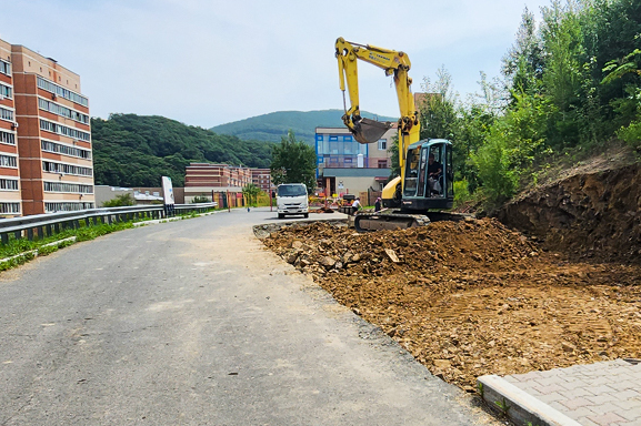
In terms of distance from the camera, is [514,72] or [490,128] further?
[514,72]

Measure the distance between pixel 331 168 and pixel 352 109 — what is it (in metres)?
62.0

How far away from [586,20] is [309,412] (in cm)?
1670

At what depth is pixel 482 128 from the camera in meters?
23.2

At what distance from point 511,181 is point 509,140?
6.71 ft

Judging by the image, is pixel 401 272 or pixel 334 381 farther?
pixel 401 272

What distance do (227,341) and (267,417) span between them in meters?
2.42

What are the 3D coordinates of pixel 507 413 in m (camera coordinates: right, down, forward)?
(1.49, 1.60, 4.25)

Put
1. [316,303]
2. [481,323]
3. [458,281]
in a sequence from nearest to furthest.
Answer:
[481,323] < [316,303] < [458,281]

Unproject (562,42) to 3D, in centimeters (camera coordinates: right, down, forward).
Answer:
(757, -525, 1755)

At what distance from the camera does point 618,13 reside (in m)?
14.9

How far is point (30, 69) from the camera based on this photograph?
88479 mm

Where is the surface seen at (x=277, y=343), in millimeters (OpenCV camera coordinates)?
(-463, 1529, 6670)

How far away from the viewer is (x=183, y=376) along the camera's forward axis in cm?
556

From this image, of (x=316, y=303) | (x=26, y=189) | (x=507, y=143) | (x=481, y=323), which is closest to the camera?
(x=481, y=323)

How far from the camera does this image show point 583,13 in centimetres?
1843

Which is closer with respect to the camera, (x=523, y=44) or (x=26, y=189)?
(x=523, y=44)

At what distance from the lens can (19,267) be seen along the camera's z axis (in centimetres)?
1295

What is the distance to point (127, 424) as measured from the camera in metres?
4.47

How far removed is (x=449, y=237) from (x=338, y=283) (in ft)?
11.9

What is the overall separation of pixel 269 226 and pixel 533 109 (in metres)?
12.7

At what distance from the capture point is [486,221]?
47.3ft

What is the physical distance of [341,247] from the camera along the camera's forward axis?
13303mm
